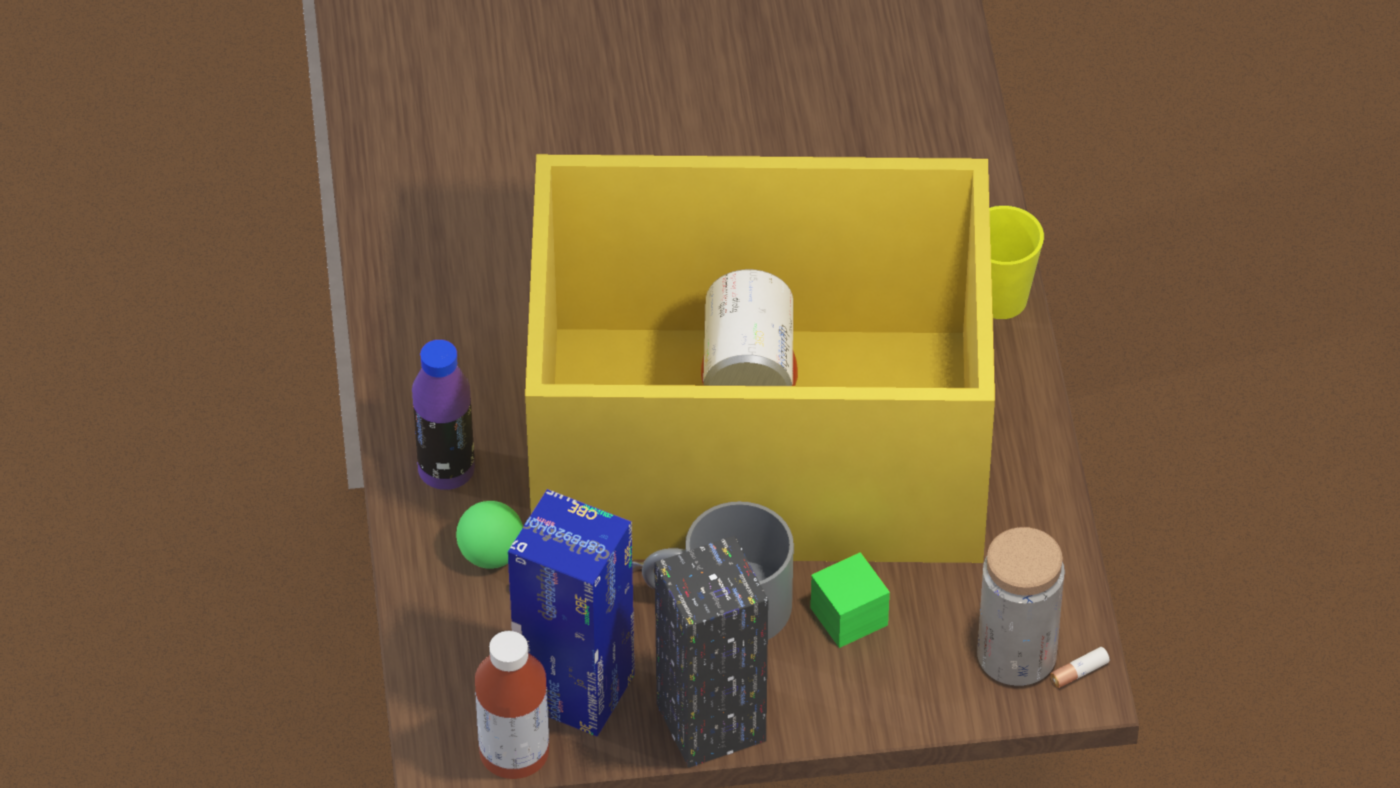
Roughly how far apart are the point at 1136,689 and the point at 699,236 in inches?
45.89

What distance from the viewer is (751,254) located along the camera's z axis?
4267mm

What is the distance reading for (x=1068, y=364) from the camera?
18.035 feet

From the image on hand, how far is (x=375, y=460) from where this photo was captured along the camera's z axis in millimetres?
4264

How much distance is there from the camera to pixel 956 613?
4162 mm

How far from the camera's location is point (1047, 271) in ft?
18.31

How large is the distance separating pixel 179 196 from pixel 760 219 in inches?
61.52

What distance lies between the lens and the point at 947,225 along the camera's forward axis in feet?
13.89

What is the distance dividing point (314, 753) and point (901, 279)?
115.7 centimetres

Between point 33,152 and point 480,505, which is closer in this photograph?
point 480,505

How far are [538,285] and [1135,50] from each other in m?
1.83

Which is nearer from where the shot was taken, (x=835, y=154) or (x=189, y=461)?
(x=835, y=154)

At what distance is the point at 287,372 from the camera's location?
18.020 feet

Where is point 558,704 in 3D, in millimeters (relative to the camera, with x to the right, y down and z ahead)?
(-116, 255, 4074)

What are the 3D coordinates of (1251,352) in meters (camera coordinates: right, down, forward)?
(0.611, -0.046, 5.507)

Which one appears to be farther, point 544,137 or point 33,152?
point 33,152

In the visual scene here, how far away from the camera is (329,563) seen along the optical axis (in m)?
5.33
